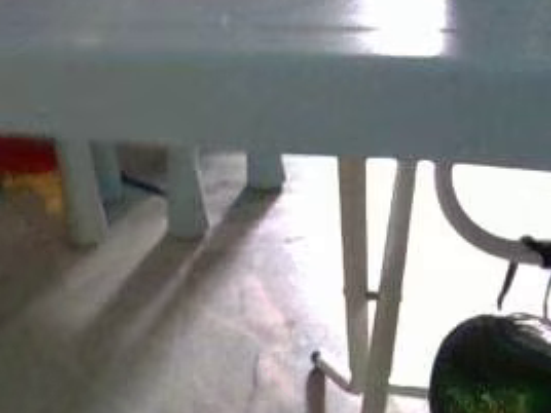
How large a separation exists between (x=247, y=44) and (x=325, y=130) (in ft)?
0.15

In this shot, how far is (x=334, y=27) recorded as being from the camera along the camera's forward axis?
349mm

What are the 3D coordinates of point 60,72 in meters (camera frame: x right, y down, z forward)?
(-0.089, -0.056, 0.347)

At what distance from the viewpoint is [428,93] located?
313 millimetres

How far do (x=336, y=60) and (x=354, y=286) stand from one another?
0.57 metres

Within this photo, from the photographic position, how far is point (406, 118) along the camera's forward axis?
12.53 inches

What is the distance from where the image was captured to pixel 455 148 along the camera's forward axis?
31.8 cm

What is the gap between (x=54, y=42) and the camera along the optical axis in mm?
354

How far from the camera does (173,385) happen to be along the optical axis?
1212mm

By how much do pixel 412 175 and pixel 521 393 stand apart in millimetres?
636

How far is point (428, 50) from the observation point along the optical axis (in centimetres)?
31.7

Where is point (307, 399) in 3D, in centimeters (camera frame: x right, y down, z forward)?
(4.5, 27.5, 119.3)

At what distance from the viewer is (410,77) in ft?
1.03

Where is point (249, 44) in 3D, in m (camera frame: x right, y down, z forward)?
(-0.011, -0.062, 0.336)

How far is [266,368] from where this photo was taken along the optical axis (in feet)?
4.10

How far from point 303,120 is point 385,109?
30 mm

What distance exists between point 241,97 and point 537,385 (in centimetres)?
25.4
